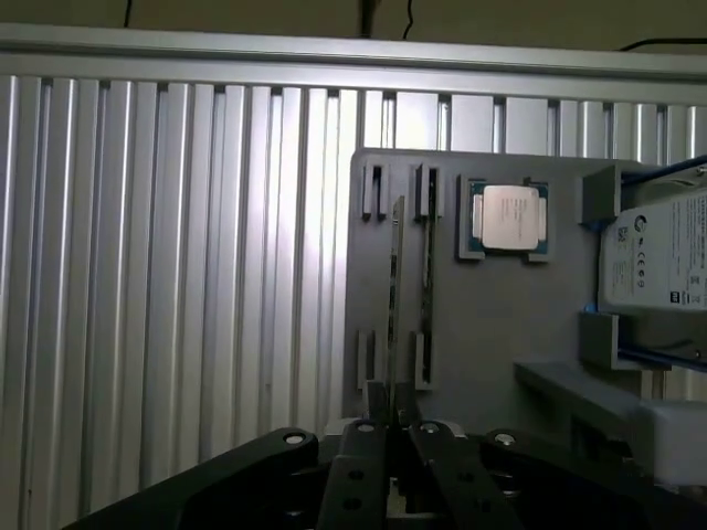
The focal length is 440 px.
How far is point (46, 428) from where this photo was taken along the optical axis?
0.295m

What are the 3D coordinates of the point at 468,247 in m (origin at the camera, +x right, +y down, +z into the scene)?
(0.077, -0.015, 0.288)

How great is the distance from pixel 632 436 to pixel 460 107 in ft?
0.754

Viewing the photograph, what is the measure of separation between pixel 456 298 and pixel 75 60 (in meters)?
0.315

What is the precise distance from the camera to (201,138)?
0.996ft

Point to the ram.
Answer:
(393, 286)

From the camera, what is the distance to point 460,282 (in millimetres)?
296

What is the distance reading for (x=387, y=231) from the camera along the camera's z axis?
297 mm

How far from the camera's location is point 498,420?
0.295 meters

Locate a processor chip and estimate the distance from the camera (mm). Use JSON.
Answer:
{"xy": [506, 216], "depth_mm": 285}

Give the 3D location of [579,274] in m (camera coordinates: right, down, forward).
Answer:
(0.157, 0.003, 0.299)

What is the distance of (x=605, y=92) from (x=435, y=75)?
0.124 meters

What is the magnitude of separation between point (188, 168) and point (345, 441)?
0.256 meters

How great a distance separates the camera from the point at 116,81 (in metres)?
0.304

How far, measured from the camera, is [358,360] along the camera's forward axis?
0.275 m

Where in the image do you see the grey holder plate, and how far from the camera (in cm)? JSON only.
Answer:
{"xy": [508, 331], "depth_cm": 29.7}

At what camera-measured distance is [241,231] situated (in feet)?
0.995
